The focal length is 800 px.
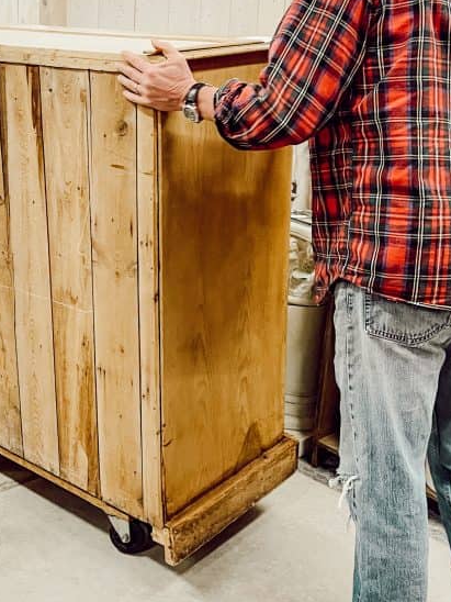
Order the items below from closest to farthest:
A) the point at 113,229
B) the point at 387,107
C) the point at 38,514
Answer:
the point at 387,107, the point at 113,229, the point at 38,514

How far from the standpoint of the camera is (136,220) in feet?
5.72

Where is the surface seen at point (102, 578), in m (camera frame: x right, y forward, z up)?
(-0.31, 2.06, -0.69)

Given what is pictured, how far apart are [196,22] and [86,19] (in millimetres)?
693

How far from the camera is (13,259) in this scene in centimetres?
205

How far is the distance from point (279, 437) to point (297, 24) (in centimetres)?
130

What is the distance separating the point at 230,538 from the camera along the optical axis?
2.27m

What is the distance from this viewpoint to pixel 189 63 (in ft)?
5.58

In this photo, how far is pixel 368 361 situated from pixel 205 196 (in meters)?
0.56

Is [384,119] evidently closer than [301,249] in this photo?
Yes

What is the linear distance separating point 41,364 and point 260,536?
0.78 metres

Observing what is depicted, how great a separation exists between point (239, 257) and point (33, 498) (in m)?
0.97

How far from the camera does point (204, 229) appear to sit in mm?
1874

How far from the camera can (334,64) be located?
4.78 ft

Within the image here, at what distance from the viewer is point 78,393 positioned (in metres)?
2.02

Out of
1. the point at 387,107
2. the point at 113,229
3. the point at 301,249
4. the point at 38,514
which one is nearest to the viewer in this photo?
the point at 387,107

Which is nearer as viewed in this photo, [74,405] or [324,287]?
[324,287]

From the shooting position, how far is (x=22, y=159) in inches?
75.3

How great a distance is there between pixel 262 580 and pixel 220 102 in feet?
4.04

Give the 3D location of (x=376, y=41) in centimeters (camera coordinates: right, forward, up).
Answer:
(28, 146, 48)

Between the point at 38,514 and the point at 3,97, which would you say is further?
the point at 38,514

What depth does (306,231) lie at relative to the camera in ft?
8.92

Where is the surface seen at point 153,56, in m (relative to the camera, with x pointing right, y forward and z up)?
(-0.15, 1.62, 0.51)
